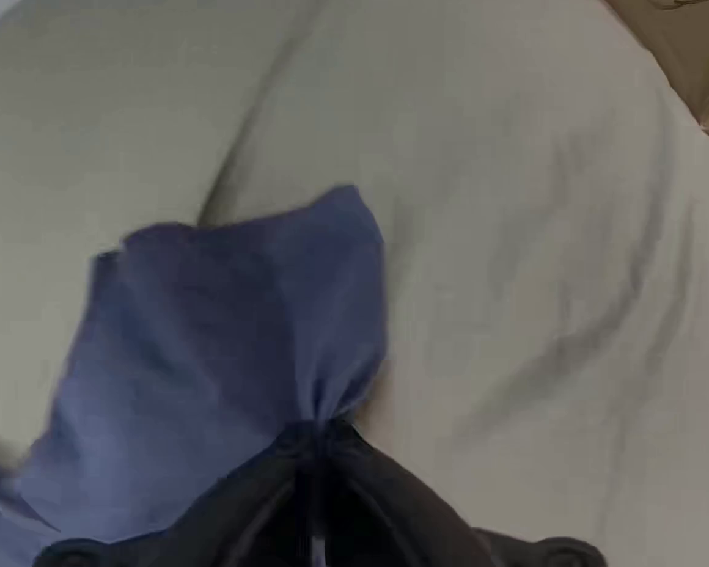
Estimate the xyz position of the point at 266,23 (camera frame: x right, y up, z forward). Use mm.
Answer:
(-55, 181, 191)

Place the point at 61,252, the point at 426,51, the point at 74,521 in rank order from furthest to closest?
the point at 426,51 > the point at 61,252 > the point at 74,521

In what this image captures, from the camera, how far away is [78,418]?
10.3 centimetres

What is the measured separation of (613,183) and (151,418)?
250 millimetres

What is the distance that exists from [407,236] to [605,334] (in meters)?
0.10

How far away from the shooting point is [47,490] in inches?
3.78

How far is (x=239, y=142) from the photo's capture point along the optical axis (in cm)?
15.6

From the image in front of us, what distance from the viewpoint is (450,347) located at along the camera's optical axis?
0.13 m

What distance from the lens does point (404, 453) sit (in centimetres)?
11.7

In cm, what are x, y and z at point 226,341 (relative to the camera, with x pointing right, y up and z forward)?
(-4.4, -2.0, 11.3)

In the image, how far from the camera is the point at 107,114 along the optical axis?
0.552 feet

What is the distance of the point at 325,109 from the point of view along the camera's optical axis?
0.16 m

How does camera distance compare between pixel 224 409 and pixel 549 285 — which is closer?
pixel 224 409

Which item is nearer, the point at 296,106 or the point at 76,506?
the point at 76,506

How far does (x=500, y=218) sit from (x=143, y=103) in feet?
0.70

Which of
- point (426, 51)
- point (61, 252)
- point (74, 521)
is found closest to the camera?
point (74, 521)

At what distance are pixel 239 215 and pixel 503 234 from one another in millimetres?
116

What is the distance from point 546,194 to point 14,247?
0.986 ft

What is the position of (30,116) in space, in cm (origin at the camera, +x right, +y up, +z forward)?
(-26.4, 14.2, 17.8)

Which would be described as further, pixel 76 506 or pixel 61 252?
pixel 61 252

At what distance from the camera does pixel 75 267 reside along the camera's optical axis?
13.7 centimetres

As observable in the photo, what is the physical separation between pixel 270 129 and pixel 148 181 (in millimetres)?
68

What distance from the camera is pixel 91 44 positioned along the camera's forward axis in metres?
0.20
